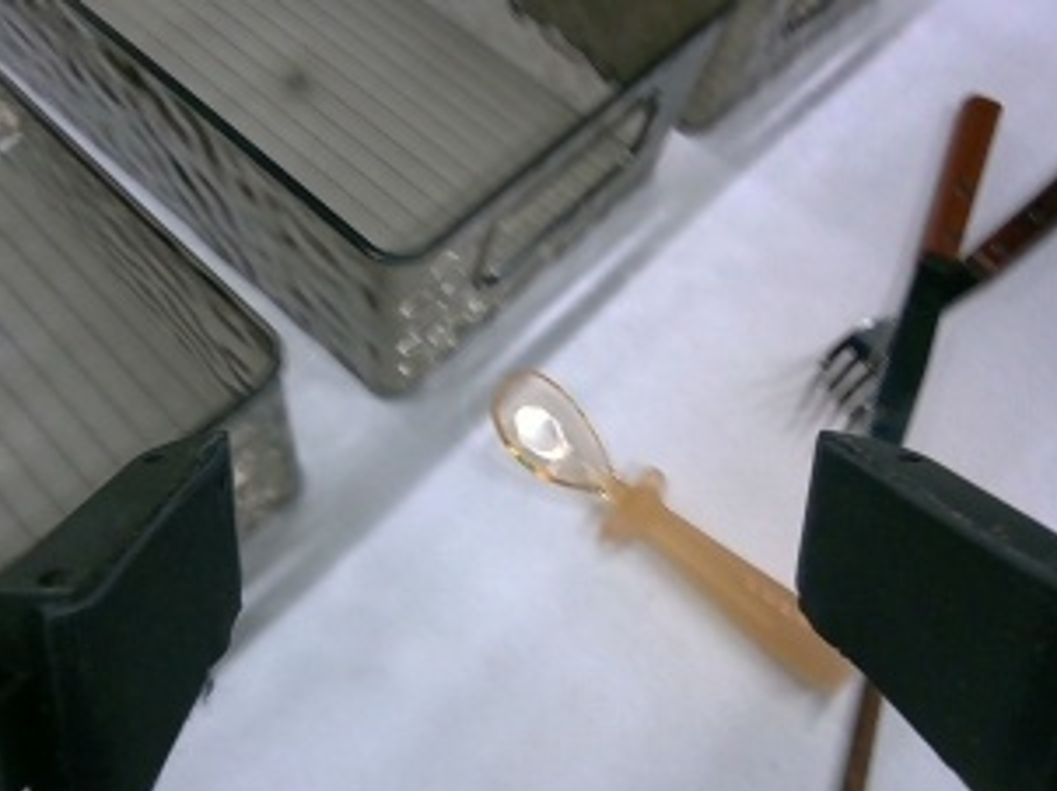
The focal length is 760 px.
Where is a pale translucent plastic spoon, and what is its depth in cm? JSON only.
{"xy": [547, 432], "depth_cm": 24.8}
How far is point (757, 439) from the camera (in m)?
0.253
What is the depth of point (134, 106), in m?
0.227
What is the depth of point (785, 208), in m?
0.298
